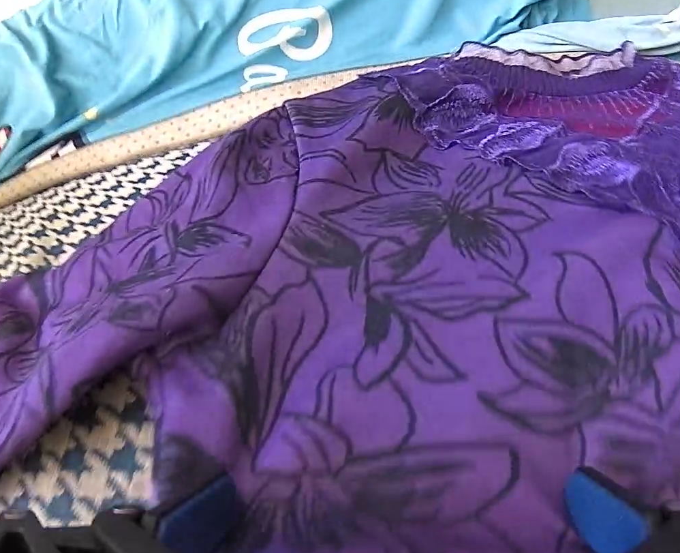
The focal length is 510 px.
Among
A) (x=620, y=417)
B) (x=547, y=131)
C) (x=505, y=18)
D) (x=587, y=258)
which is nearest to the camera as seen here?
(x=620, y=417)

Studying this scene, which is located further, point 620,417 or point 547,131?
point 547,131

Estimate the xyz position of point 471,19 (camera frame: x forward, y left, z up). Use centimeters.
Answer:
(37.0, -10.0, 21.5)

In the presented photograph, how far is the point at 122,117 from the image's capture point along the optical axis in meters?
0.39

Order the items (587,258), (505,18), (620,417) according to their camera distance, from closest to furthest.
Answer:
(620,417), (587,258), (505,18)

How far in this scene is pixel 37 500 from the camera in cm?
16.1

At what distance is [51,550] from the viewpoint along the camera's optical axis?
7.1cm

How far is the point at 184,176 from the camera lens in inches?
10.97

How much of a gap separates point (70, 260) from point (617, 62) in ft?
1.29

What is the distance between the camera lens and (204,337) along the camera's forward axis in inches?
7.64

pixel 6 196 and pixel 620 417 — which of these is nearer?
pixel 620 417

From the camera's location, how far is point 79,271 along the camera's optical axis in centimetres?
24.4

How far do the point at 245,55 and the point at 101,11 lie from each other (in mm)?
146

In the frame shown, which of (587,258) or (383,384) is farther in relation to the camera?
(587,258)

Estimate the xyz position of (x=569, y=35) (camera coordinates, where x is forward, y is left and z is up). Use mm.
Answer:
(354, -178, 207)

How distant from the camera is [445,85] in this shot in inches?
11.78

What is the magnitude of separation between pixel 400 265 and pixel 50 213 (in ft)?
0.93

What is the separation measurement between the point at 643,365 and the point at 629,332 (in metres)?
0.02

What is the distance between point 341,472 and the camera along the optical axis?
139 millimetres

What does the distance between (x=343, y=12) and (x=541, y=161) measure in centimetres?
22.2

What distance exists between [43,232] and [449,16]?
348mm

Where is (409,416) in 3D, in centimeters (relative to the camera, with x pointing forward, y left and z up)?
(15.6, -2.2, -4.4)

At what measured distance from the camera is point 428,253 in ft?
0.71
